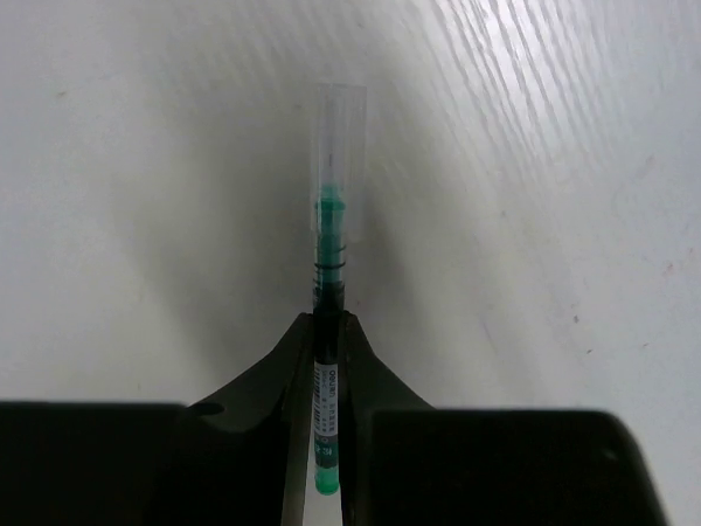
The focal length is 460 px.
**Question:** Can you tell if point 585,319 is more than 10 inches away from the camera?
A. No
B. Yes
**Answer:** A

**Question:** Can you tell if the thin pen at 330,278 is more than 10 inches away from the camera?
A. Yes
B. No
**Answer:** B

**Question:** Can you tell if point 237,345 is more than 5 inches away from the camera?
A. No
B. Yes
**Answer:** B

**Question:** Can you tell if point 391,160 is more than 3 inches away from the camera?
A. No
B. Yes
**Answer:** B

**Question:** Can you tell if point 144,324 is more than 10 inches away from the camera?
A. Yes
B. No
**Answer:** B

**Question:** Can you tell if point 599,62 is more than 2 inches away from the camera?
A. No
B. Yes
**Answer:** B

